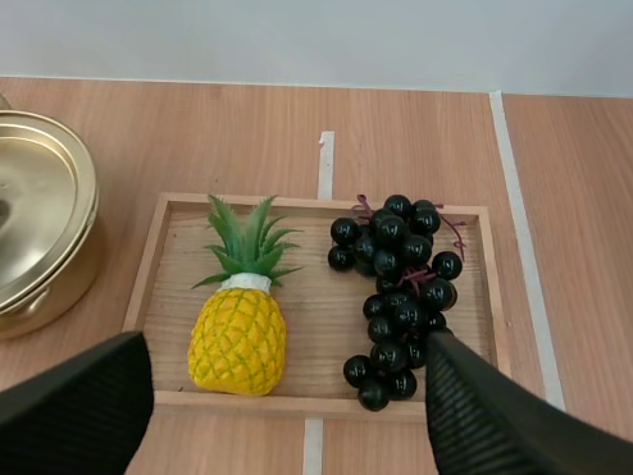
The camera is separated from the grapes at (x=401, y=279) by 34.0 centimeters.
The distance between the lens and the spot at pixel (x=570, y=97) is 47.0 centimeters.
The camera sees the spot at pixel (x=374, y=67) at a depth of 46.0 centimeters.
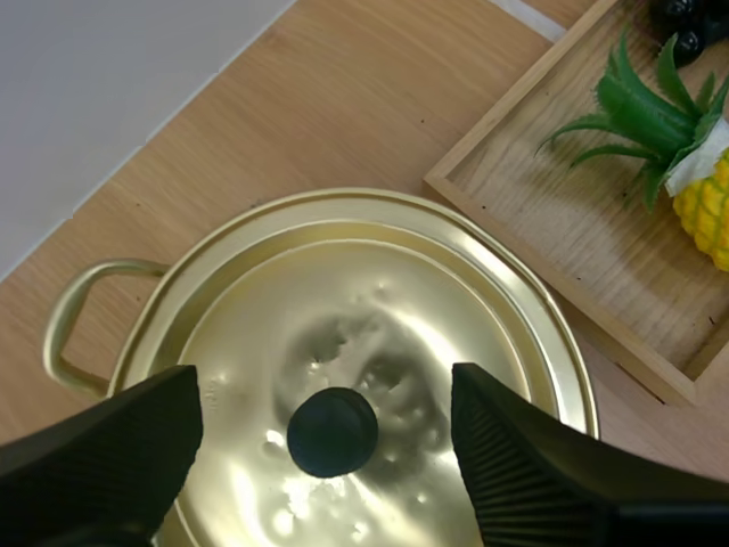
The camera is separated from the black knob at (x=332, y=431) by 12.6 centimeters.
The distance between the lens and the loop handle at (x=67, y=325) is 15.2 centimeters.
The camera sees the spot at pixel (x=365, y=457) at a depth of 13.3 centimeters.
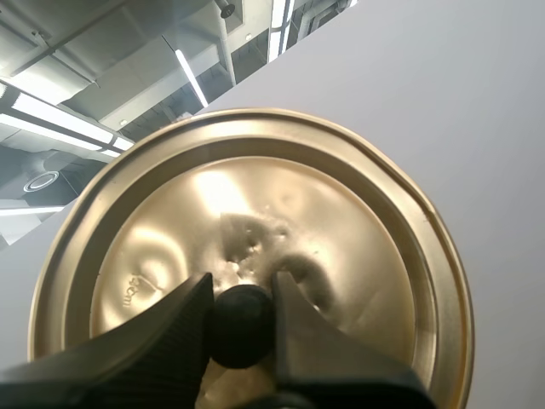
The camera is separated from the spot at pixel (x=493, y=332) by 42.5 centimeters.
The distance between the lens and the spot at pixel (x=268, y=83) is 37.4 centimeters.
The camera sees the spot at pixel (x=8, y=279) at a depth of 29.8 centimeters.
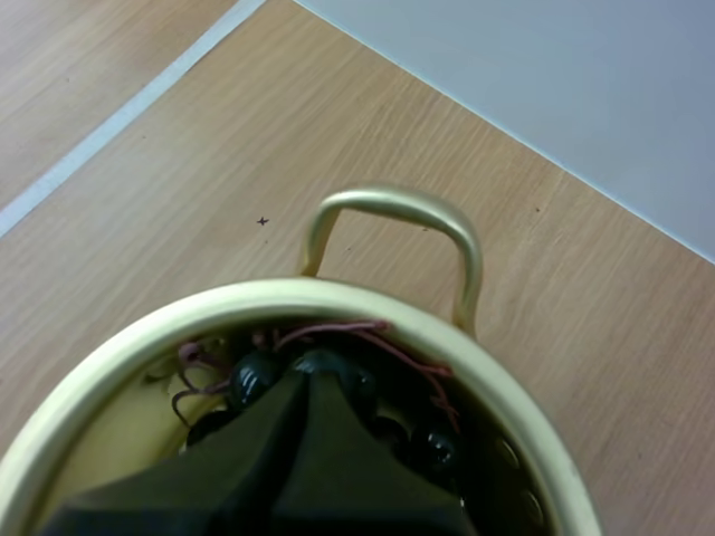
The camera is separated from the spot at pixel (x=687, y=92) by 22.6 centimeters.
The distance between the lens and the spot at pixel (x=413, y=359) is 12.0 centimeters.
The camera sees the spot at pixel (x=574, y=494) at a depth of 10.4 centimeters.
